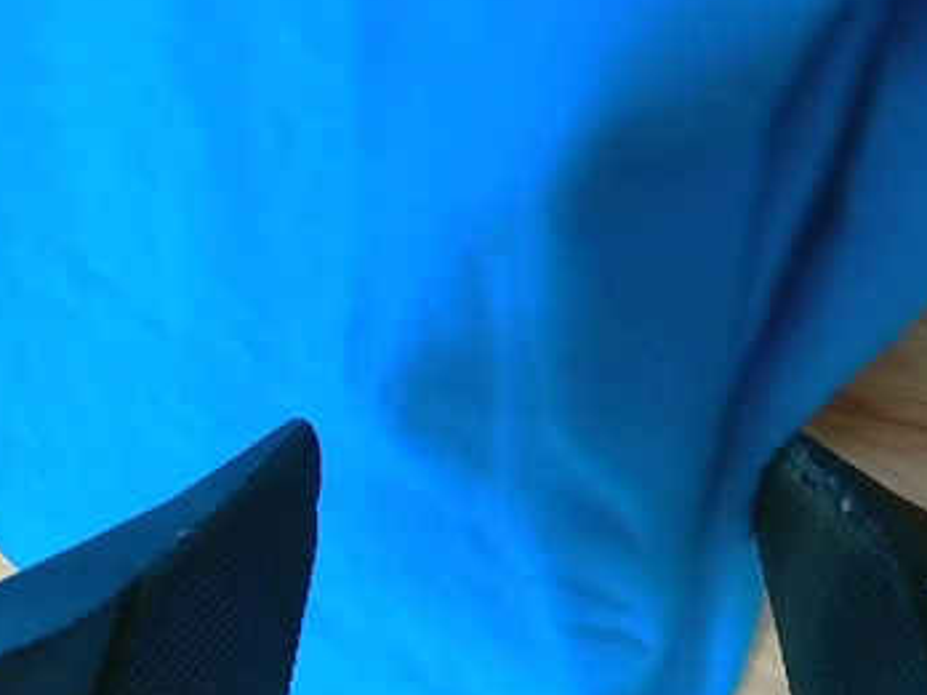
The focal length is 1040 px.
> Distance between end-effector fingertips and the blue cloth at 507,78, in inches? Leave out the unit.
2.4
